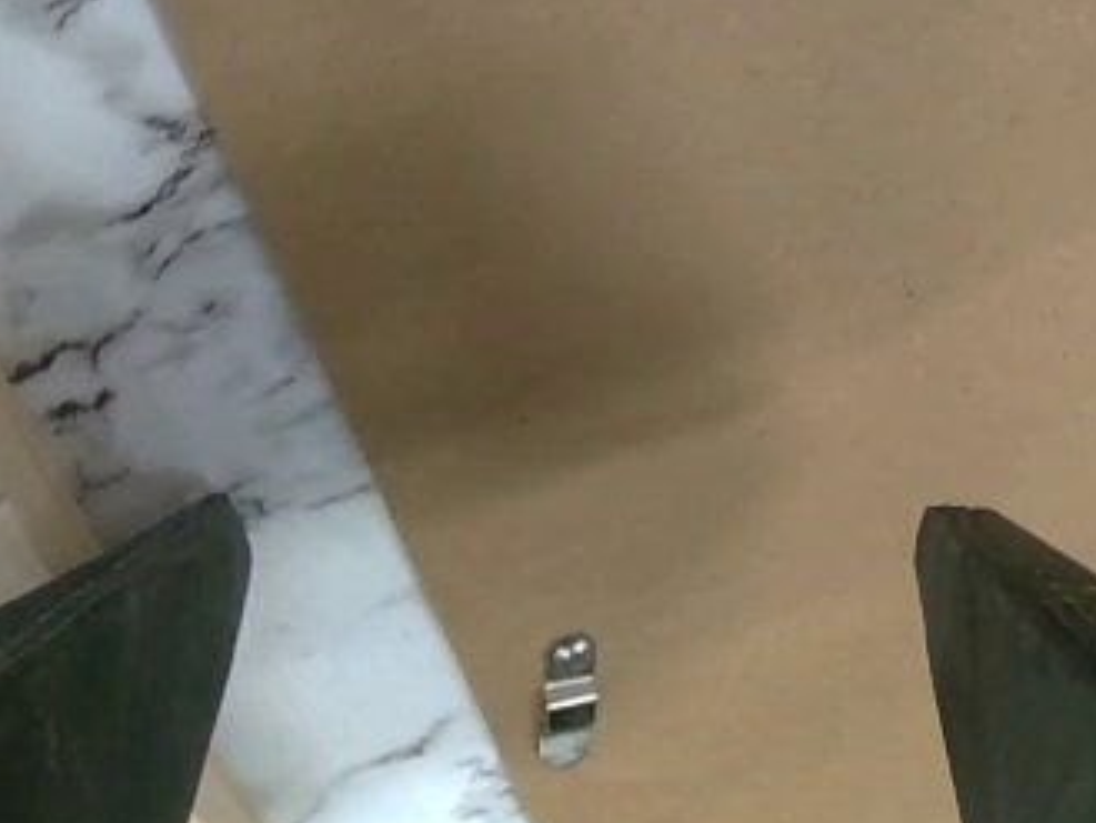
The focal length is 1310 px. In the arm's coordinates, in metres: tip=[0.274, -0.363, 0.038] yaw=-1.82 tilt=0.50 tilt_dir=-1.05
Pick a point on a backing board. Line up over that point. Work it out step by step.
Backing board: pixel (831, 44)
Spot straight below the gripper: (537, 450)
Offset right in the picture ~ 0.037 m
Offset up in the picture ~ 0.048 m
Picture right, in the arm's axes = (cos(yaw), sin(yaw)) = (cos(-1.82), sin(-1.82)) = (-0.247, -0.969)
Picture up, in the arm's axes = (-sin(yaw), cos(yaw)) = (0.969, -0.247)
Move = offset right * picture right + offset up * picture up = 0.037 * (-0.247, -0.969) + 0.048 * (0.969, -0.247) = (0.037, -0.048) m
Goal = tip + move = (0.274, -0.363) + (0.037, -0.048) = (0.311, -0.411) m
Distance to move = sqrt(0.037**2 + (-0.048)**2) = 0.061 m
Lined up already (within 0.02 m)? 0.061 >= 0.02, so no
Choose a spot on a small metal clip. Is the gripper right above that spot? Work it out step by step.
Small metal clip: pixel (574, 658)
Spot straight below the gripper: (537, 450)
Offset right in the picture ~ 0.005 m
Offset up in the picture ~ -0.038 m
Picture right, in the arm's axes = (cos(yaw), sin(yaw)) = (cos(-1.82), sin(-1.82)) = (-0.247, -0.969)
Picture up, in the arm's axes = (-sin(yaw), cos(yaw)) = (0.969, -0.247)
Move = offset right * picture right + offset up * picture up = 0.005 * (-0.247, -0.969) + (-0.038) * (0.969, -0.247) = (-0.038, 0.005) m
Goal = tip + move = (0.274, -0.363) + (-0.038, 0.005) = (0.236, -0.358) m
Distance to move = sqrt((-0.038)**2 + 0.005**2) = 0.038 m
Lined up (within 0.02 m)? 0.038 >= 0.02, so no
